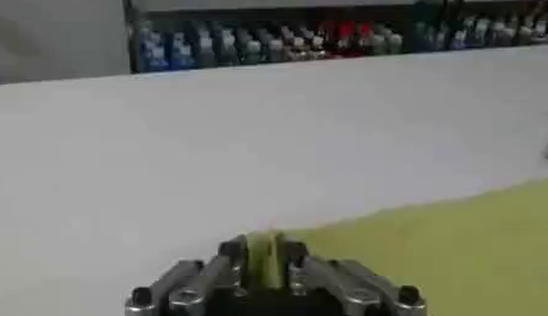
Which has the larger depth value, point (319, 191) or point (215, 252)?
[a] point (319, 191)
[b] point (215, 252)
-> [a]
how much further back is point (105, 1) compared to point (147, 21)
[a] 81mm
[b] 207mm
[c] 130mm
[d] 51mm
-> [b]
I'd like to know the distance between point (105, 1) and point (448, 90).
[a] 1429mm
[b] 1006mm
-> [a]
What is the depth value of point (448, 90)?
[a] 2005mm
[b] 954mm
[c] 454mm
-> [c]
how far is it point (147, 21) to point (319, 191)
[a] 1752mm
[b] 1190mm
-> [b]
